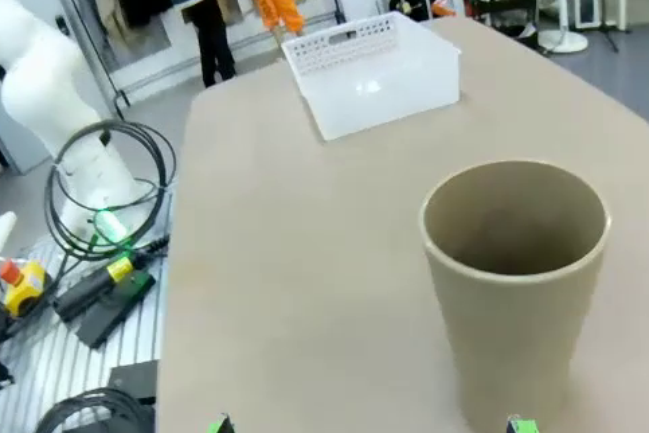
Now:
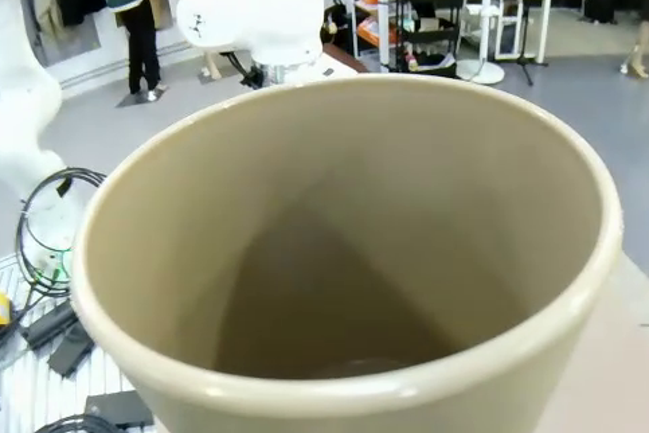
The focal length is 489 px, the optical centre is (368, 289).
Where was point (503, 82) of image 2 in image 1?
[588, 50]
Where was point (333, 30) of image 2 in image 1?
[408, 9]
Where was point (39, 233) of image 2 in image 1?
[76, 194]
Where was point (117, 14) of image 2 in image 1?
[183, 11]
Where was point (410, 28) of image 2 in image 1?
out of view
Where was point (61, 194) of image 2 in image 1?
[101, 148]
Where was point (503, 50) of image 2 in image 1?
[583, 19]
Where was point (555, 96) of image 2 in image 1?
[642, 61]
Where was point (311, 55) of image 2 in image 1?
out of view
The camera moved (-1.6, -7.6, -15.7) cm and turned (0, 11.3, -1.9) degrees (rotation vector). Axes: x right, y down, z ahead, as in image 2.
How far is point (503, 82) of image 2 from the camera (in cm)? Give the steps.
Same point in image 1: (588, 50)
Lens distortion: too large to triangulate
Depth by eye ≈ 294.2 cm
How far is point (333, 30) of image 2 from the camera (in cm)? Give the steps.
Same point in image 1: (408, 9)
Lens distortion: too large to triangulate
Depth by eye ≈ 315.9 cm
